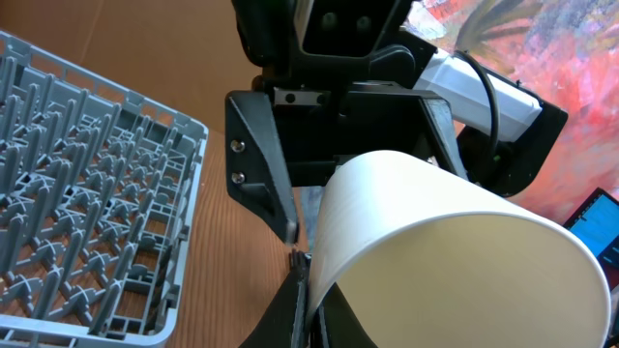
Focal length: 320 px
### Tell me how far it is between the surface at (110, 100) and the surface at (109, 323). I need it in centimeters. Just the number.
44

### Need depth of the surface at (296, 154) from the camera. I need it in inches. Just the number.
8

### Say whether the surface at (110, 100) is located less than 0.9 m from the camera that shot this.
Yes

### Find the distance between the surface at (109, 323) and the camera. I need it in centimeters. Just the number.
35

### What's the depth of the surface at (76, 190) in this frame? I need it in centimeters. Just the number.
46

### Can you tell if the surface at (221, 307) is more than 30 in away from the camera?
No

